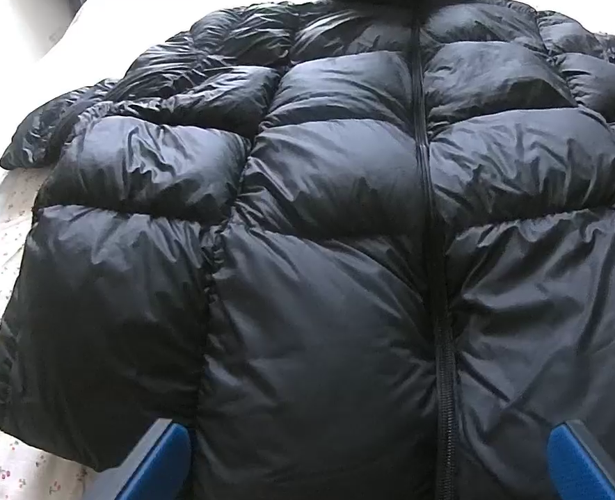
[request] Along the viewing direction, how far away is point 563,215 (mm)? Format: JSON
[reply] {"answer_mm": 209}
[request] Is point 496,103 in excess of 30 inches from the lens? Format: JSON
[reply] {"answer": false}
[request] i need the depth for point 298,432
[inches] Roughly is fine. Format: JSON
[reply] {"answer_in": 8}
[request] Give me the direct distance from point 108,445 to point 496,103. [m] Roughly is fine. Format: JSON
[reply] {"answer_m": 0.37}
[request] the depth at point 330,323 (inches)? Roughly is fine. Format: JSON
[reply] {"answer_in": 9}
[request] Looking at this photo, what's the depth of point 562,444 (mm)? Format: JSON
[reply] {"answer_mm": 91}
